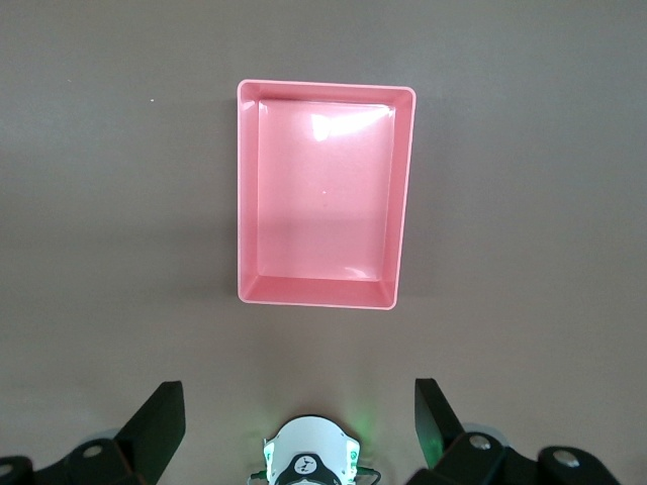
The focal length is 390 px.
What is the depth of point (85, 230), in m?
0.678
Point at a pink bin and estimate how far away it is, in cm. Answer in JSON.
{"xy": [325, 149], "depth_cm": 63.6}
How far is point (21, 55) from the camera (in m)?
0.609
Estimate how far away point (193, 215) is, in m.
0.667
